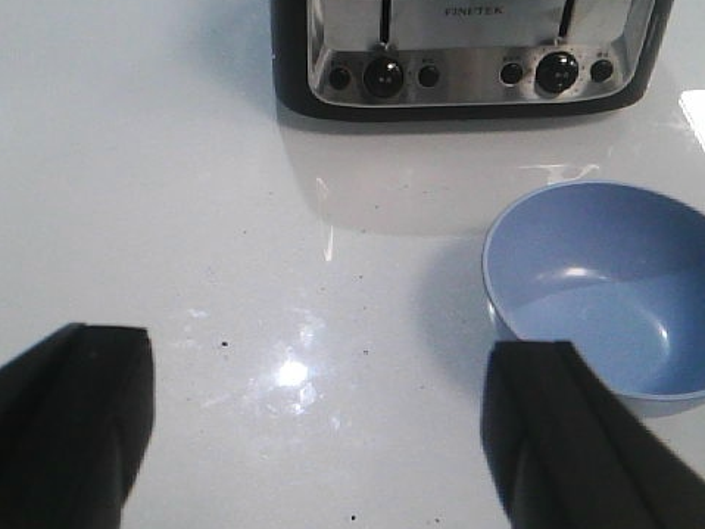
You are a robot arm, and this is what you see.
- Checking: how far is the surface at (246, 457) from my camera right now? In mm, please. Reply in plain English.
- In camera coordinates, the surface at (246, 457) has a depth of 355 mm.
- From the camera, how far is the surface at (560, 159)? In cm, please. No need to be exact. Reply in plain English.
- The surface at (560, 159) sits 49 cm from the camera.
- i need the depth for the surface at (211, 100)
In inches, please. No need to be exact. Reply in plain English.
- The camera sees the surface at (211, 100) at a depth of 21 in.
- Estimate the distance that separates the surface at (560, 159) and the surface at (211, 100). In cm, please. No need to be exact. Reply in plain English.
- The real-world distance between the surface at (560, 159) and the surface at (211, 100) is approximately 26 cm.
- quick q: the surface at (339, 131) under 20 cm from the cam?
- No
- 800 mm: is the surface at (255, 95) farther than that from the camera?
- No
